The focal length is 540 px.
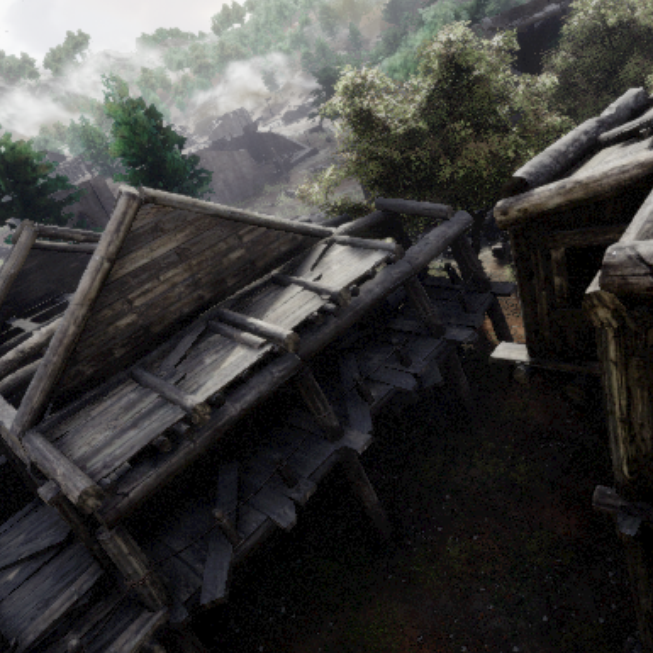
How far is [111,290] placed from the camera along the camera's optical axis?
11.3 m

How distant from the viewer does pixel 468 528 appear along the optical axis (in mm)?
12479

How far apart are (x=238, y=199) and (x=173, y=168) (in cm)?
2870

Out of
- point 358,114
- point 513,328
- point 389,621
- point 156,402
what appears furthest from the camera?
point 513,328

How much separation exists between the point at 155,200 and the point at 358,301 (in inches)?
193

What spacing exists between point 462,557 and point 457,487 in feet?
5.75

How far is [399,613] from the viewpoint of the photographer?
11475 mm

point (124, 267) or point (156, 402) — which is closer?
point (156, 402)

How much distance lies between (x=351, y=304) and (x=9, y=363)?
9.63m

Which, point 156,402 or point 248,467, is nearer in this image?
point 156,402

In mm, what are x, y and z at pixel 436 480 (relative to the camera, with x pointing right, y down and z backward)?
(2830, 3934, -13770)

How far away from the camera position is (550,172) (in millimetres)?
7852

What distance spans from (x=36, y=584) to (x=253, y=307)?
7331 millimetres

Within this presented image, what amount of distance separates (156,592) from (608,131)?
1089 centimetres

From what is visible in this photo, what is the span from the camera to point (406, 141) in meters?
16.9

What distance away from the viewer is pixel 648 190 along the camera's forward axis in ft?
20.9

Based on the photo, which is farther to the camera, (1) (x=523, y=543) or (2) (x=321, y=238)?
(2) (x=321, y=238)

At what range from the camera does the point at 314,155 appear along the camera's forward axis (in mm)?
63044

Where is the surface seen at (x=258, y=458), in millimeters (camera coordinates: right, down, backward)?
(-1522, 2992, -12398)

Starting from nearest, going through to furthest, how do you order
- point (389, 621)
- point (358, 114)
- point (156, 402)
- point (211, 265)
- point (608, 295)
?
point (608, 295) → point (156, 402) → point (389, 621) → point (211, 265) → point (358, 114)

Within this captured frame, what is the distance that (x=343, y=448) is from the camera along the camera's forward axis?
1163 centimetres

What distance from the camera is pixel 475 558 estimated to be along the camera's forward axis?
11.9 metres

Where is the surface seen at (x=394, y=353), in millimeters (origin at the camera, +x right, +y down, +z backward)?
(1815, 712, -14337)
